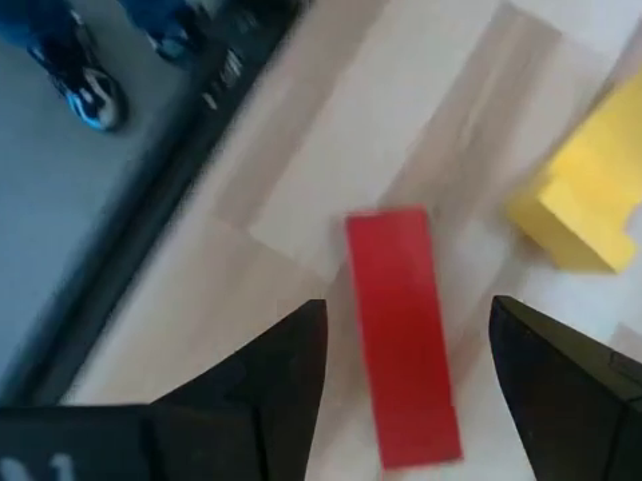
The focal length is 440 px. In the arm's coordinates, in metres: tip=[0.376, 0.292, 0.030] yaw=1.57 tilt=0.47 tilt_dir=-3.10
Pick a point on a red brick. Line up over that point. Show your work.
Red brick: pixel (401, 340)
Where the gripper would land: (404, 313)
Gap right in the picture ≈ -0.001 m
Gap up in the picture ≈ -0.008 m
Picture right, in the arm's axes = (cos(yaw), sin(yaw)) = (cos(1.57), sin(1.57)) = (0.001, 1.000)
Picture up, in the arm's axes = (-sin(yaw), cos(yaw)) = (-1.000, 0.001)
Move = gap right × picture right + gap up × picture up = -0.001 × (0.001, 1.000) + (-0.008) × (-1.000, 0.001) = (0.008, -0.001) m
Target = tip + move = (0.376, 0.292) + (0.008, -0.001) = (0.384, 0.291) m
Distance to move = √(0.008² + (-0.001)²) = 0.008 m
Lined up before moving (within 0.02 m)? 0.008 < 0.02, so yes
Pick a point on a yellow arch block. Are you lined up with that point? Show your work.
Yellow arch block: pixel (630, 147)
Where the gripper would land: (404, 313)
Gap right in the picture ≈ 0.068 m
Gap up in the picture ≈ 0.050 m
Picture right, in the arm's axes = (cos(yaw), sin(yaw)) = (cos(1.57), sin(1.57)) = (0.001, 1.000)
Picture up, in the arm's axes = (-sin(yaw), cos(yaw)) = (-1.000, 0.001)
Move = gap right × picture right + gap up × picture up = 0.068 × (0.001, 1.000) + 0.050 × (-1.000, 0.001) = (-0.050, 0.068) m
Target = tip + move = (0.376, 0.292) + (-0.050, 0.068) = (0.326, 0.360) m
Distance to move = √((-0.050)² + 0.068²) = 0.084 m
Lined up (within 0.02 m)? 0.084 ≥ 0.02, so no
